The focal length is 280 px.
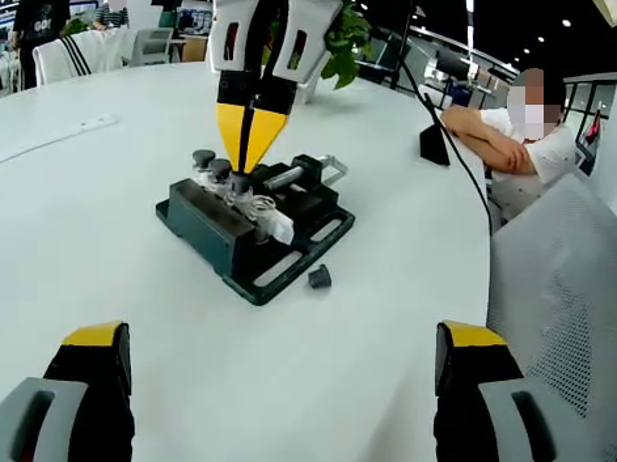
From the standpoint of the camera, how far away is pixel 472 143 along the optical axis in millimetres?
775

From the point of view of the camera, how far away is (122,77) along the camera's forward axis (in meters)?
0.64

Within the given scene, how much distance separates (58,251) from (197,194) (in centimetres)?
13.7

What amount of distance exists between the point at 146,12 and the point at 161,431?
13.829ft

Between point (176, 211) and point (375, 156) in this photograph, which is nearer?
point (176, 211)

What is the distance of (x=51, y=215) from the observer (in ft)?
0.61

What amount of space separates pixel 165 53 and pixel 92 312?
319.2 cm

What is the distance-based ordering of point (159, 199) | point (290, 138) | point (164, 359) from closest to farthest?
point (164, 359) < point (159, 199) < point (290, 138)

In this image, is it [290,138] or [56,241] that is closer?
[56,241]

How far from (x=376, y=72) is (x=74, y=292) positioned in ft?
6.59

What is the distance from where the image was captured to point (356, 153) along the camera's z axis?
473 millimetres

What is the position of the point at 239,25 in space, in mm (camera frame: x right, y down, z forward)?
(-41, -131, 138)

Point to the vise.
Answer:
[244, 250]

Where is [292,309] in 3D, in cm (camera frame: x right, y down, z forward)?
(-1.1, 5.7, 19.7)

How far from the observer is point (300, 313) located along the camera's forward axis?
0.643ft

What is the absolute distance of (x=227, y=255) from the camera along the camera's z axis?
186 mm

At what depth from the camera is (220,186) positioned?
20.2cm

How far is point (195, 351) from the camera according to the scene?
0.494 ft
